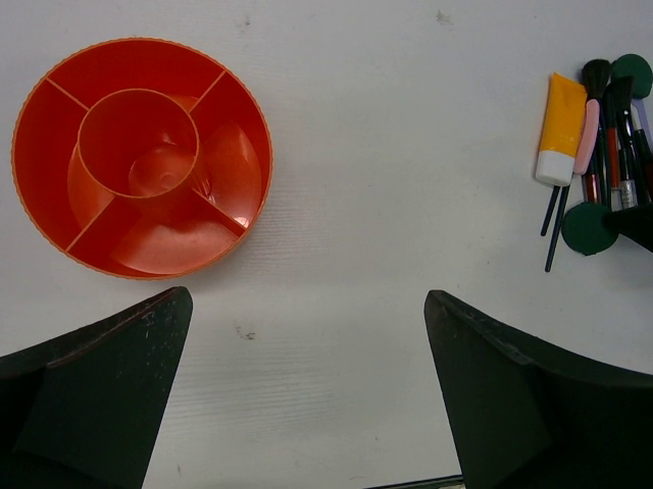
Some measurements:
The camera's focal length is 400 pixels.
[request] If the wrist camera were remounted upside down, on which side of the gripper would the orange-white tube show up in its photos, left or right?
[reply] left
[request] To get the orange-white tube out of the picture by the longest sideways route, do I slide it right or left?
[reply] left
